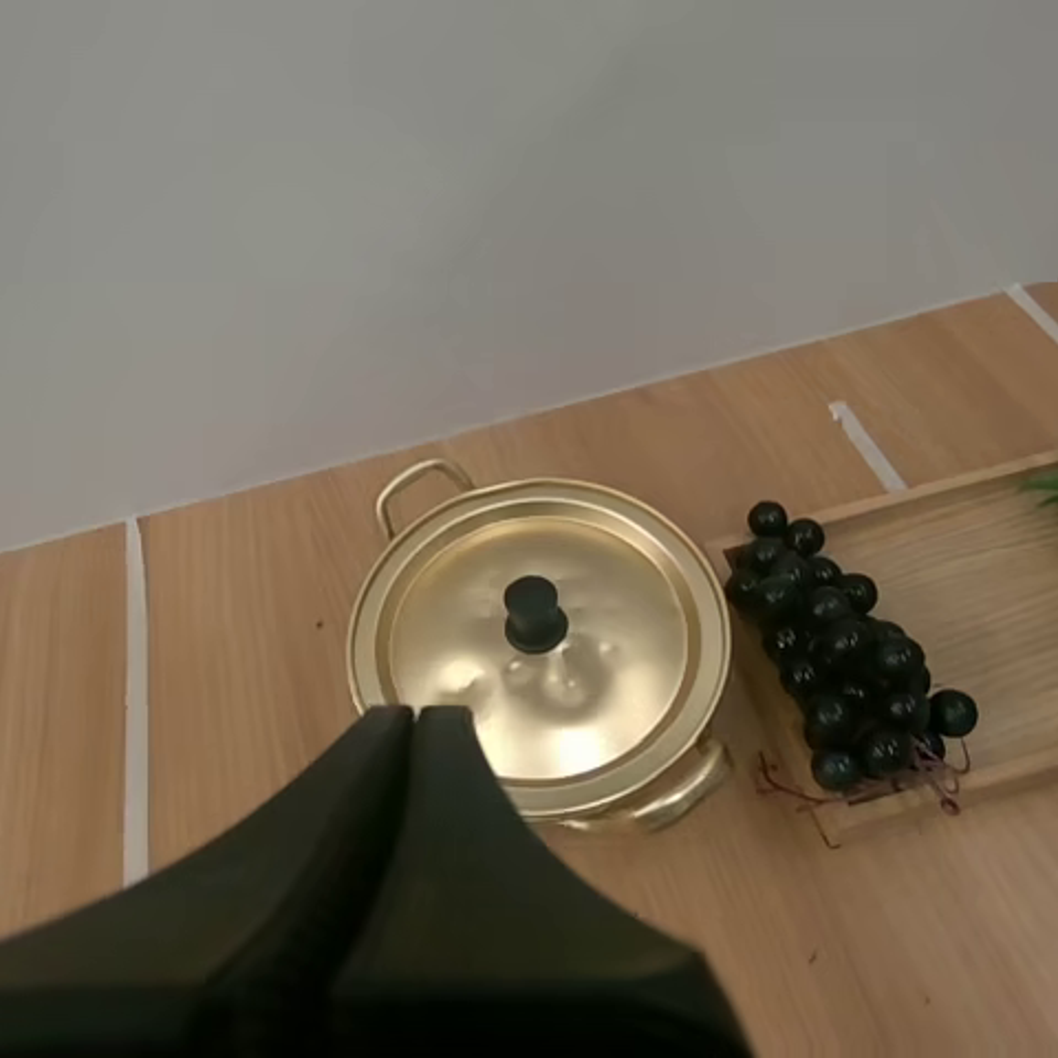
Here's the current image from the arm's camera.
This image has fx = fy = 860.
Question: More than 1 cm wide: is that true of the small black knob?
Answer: yes

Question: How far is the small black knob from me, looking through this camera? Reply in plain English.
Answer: About 35 cm.

